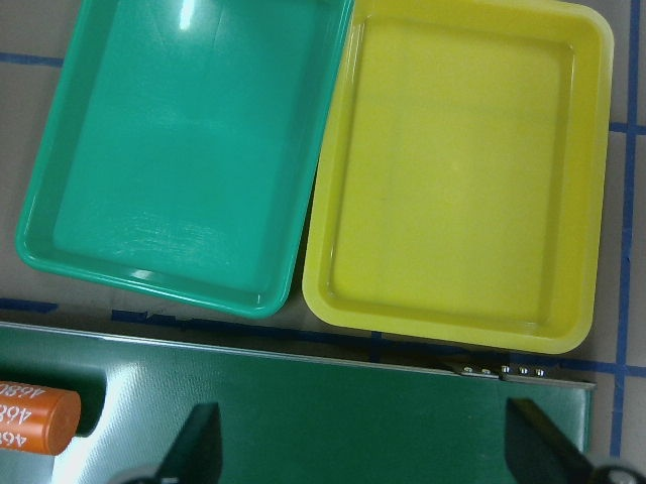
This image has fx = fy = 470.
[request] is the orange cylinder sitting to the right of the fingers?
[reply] no
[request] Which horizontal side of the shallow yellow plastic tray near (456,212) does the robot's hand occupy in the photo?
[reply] left
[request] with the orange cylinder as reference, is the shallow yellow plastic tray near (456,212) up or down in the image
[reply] up
